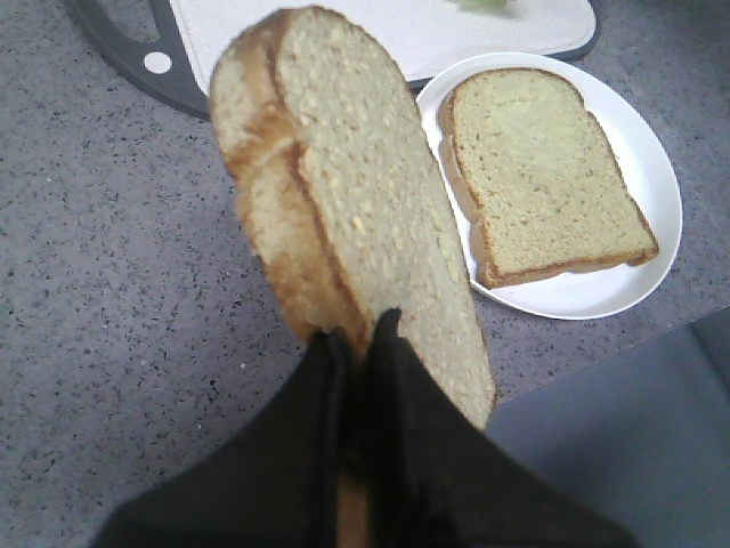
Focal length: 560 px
(1) Is the point at (266, 255) nearer to the point the photo was taken from than the point at (175, 128)? True or false?
Solution: True
(2) Which one is closer up, the point at (419, 397) or the point at (154, 304)? Reply in plain English.
Solution: Out of the point at (419, 397) and the point at (154, 304), closest to the camera is the point at (419, 397).
(3) If you stretched a string from the point at (175, 128) straight to the point at (81, 163), how long would it be? Reply in plain English.
Solution: From the point at (175, 128) to the point at (81, 163) it is 2.1 in.
(4) How much extra depth does the point at (581, 34) have over the point at (176, 258)? Reply in plain English.
Solution: The front-to-back separation from the point at (176, 258) back to the point at (581, 34) is 4.8 in.
(5) Could you estimate how far the point at (81, 163) is from the camera? Reply in plain English.
Solution: In camera coordinates, the point at (81, 163) has a depth of 12.0 in.
